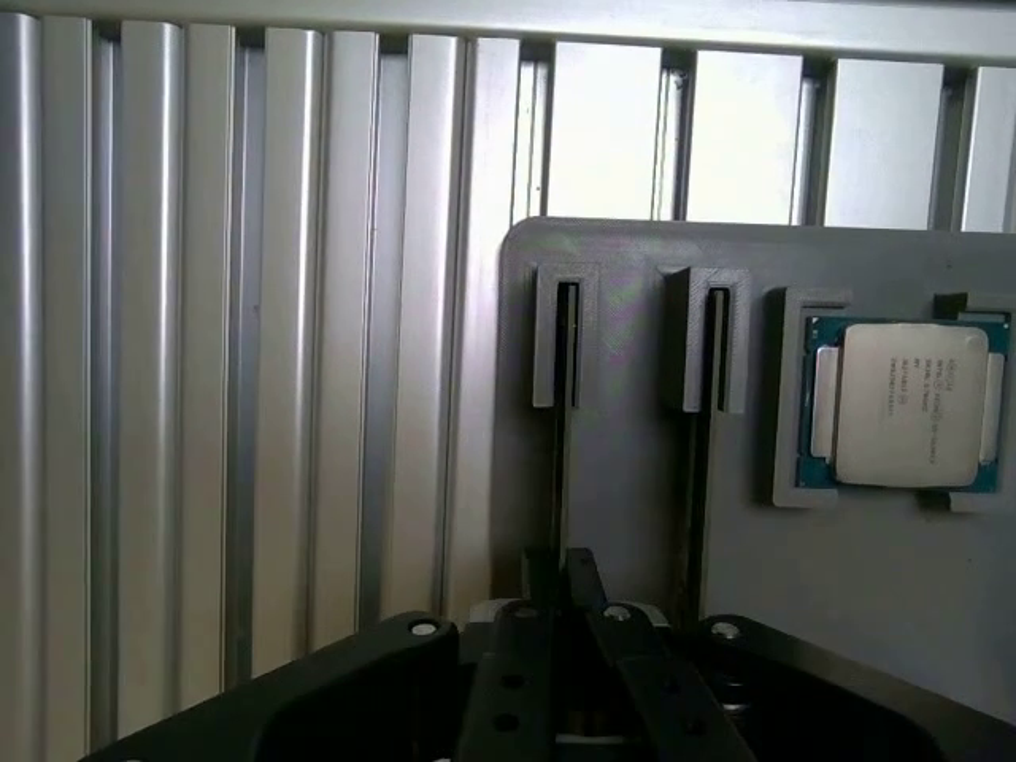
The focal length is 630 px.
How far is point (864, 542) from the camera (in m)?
0.17
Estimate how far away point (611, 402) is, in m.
0.17
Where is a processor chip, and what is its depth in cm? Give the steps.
Location: (900, 396)
Edges: (805, 401), (999, 406)
Size in the image = √((999 - 805)² + (406 - 401)²) = 194 px
Real size ≈ 5.1 cm
Depth = focal length · real size / size in the image = 630 · 5.1 / 194 = 16.6 cm
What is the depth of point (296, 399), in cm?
18.0
